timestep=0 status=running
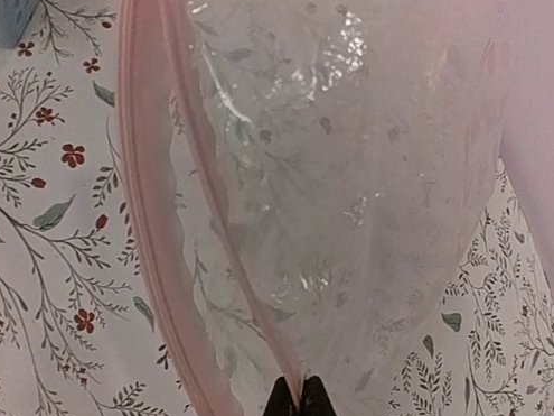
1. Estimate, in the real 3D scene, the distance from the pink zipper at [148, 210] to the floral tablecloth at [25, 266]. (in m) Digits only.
0.088
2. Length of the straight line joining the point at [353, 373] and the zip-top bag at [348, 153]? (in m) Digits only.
0.178
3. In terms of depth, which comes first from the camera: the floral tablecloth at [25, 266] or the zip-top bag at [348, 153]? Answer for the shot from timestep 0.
floral tablecloth
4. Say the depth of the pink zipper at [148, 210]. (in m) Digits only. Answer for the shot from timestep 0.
0.236
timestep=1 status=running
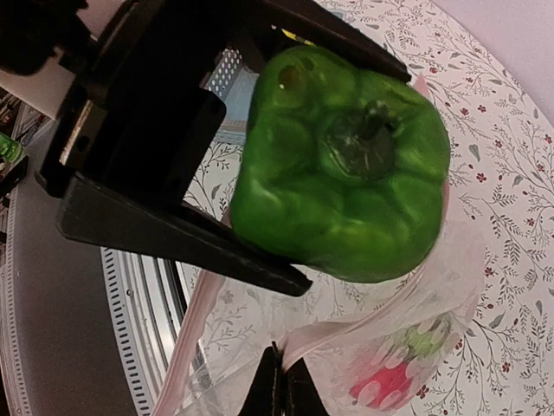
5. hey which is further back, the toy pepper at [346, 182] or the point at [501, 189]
point at [501, 189]
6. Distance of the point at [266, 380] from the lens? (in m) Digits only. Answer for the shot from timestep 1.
0.071
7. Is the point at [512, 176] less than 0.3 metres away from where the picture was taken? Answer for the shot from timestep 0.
No
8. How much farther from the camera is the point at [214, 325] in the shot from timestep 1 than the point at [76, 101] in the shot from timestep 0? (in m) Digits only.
0.147
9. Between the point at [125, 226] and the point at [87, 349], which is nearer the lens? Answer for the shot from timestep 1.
point at [125, 226]
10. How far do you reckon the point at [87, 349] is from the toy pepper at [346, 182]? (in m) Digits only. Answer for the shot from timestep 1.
0.530
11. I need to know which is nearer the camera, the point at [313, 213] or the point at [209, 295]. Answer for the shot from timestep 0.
point at [209, 295]
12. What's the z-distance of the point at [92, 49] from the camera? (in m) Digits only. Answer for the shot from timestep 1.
0.098
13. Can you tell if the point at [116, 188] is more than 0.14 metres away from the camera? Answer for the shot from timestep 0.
Yes
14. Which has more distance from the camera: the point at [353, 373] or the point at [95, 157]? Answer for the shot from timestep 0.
point at [353, 373]
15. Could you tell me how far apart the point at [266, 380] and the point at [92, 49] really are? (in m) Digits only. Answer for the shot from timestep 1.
0.142
